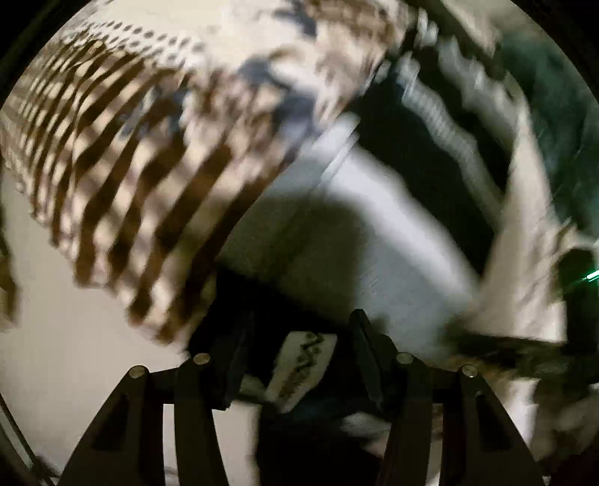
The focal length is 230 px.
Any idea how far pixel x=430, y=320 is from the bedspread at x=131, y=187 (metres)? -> Somewhere around 0.26 m.
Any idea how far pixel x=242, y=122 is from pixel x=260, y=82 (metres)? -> Somewhere around 0.04 m.
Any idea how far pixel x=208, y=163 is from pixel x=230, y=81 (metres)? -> Somewhere around 0.07 m.
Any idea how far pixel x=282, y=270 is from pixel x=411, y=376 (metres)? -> Somewhere around 0.10 m.
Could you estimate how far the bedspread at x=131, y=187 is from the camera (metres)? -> That's 0.11 m.
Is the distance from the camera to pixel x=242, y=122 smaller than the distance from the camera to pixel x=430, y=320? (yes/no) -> yes
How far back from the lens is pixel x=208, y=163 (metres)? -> Pixel x=208, y=163 sits about 0.13 m away.
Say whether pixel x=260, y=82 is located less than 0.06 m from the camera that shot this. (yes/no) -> no
